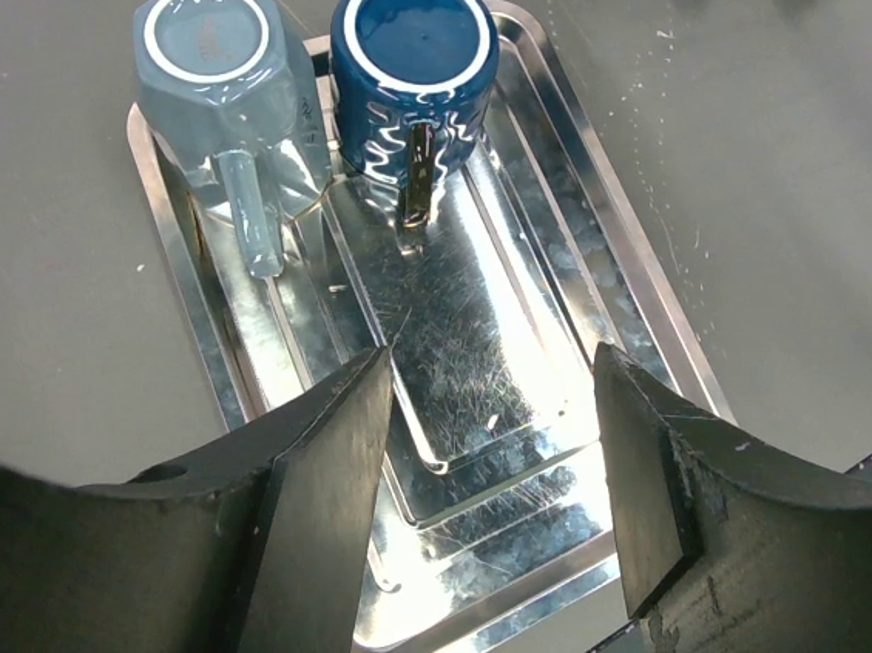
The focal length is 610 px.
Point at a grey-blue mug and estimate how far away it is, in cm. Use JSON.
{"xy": [229, 105], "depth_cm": 23.9}
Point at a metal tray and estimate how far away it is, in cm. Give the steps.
Pixel: (531, 267)
Edge pixels: (226, 419), (635, 219)
Apparent size = √((635 - 226)² + (419 - 219)²) = 455 px
Actual size ≈ 26.1 cm
Depth = focal length · actual size / apparent size = 610 · 26.1 / 455 = 35.0 cm
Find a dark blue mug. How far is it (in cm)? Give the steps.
Pixel: (414, 42)
Edge pixels: (337, 97), (488, 97)
Apparent size = 488 - 337 = 151 px
Actual size ≈ 7.6 cm
Depth = focal length · actual size / apparent size = 610 · 7.6 / 151 = 30.7 cm
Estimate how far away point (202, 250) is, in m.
0.32
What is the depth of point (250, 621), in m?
0.07
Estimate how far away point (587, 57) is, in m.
0.41
